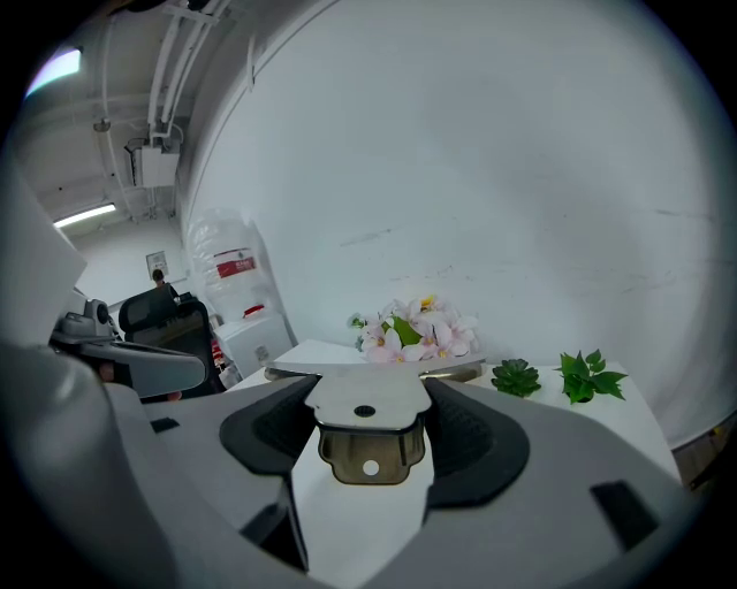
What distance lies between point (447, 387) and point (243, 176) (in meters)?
1.098

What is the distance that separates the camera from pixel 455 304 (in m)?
0.367

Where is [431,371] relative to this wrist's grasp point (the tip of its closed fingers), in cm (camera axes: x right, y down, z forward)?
(4.3, -0.7, -1.1)

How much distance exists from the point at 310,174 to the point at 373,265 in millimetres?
352

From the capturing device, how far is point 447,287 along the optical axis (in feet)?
1.201

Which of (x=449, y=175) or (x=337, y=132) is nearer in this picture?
(x=449, y=175)

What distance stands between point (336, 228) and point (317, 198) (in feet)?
0.396

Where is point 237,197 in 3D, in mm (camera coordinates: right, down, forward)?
(-715, -522, 735)

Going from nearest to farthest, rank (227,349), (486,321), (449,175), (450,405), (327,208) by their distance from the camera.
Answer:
(450,405) → (449,175) → (486,321) → (327,208) → (227,349)

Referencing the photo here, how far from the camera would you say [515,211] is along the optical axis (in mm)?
252

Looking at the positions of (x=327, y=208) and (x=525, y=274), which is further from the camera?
(x=327, y=208)

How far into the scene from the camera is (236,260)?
2.006 ft

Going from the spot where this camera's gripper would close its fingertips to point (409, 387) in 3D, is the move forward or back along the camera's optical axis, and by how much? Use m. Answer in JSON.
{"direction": "back", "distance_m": 0.027}

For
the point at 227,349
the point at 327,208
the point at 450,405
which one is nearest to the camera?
the point at 450,405

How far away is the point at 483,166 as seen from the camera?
0.254 meters

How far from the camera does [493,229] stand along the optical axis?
285 millimetres

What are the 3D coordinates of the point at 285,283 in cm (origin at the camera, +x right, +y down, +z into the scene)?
(-35.5, -4.2, 68.2)

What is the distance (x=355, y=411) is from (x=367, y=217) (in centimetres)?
42.2

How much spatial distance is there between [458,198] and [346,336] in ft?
1.666

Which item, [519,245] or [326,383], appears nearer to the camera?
[326,383]

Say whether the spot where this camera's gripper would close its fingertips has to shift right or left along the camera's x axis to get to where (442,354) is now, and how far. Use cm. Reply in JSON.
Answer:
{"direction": "right", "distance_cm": 8.5}

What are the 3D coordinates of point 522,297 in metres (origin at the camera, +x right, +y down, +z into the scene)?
(0.310, 0.008, 0.289)

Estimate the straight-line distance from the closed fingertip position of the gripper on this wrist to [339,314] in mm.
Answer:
467

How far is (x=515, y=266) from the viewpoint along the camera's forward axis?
0.924ft

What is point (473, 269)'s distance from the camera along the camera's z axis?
0.327m

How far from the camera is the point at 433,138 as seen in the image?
27.8 centimetres

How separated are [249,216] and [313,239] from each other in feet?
1.612
